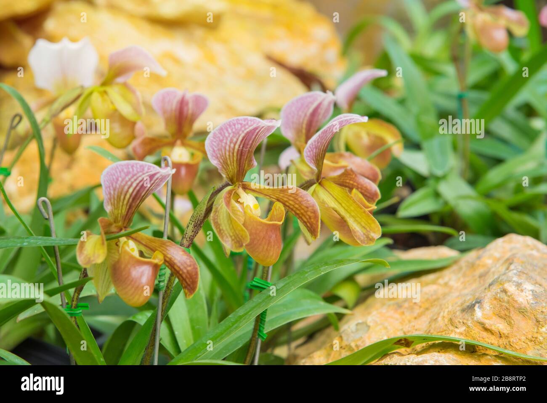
Prompt: depth from camera for the green flower stem located at (185, 242)
A. 10 centimetres B. 40 centimetres C. 16 centimetres D. 25 centimetres
Response: B

Prompt: How far away from the viewer does the curved wire stake located at (160, 295) sit?
A. 81 centimetres B. 40 centimetres C. 20 centimetres
Response: B

Prompt: How far into the scene is the green leaf located at (255, 310), counting from the camera?
A. 26 centimetres B. 16 centimetres C. 67 centimetres D. 42 centimetres
Response: D

Prompt: Check whether the distance from the camera to the brown veined petal located at (291, 203) exceeds 60 centimetres.
A. Yes B. No
Response: B

